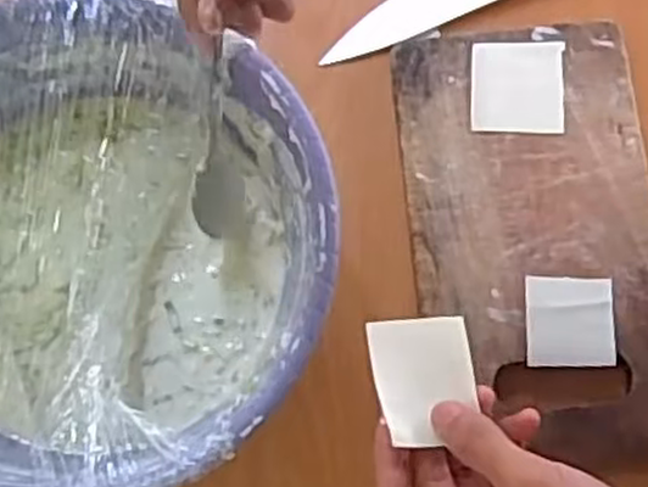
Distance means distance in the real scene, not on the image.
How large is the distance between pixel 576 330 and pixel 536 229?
0.191 feet

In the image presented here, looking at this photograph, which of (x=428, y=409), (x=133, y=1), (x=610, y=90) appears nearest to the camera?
(x=428, y=409)

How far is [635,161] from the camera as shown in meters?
0.491

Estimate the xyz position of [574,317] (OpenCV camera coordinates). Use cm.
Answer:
(13.1, 3.9, 46.8)

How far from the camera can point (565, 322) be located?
46.7 cm

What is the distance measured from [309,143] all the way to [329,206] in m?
0.033

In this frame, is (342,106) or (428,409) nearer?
(428,409)

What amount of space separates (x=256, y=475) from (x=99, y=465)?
117 millimetres

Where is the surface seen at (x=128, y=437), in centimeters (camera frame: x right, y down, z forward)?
(-8.6, 8.6, 39.0)

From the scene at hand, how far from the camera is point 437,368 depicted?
39.3 centimetres

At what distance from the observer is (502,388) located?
46.2 centimetres

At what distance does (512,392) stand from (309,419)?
0.358ft

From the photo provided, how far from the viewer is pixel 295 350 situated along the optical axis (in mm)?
390

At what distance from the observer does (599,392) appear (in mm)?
458

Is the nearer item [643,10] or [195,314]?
[195,314]

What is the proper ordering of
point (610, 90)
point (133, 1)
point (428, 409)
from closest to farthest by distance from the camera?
point (428, 409) < point (133, 1) < point (610, 90)

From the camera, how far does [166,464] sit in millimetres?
380

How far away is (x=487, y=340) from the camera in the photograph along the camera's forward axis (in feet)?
1.534

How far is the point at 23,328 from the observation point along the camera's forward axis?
0.459 meters

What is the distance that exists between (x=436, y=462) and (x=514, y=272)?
131 millimetres

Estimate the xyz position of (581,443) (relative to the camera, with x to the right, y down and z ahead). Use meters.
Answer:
(0.130, 0.101, 0.449)

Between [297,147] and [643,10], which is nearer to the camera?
[297,147]

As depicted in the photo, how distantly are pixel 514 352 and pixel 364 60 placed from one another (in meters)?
0.192
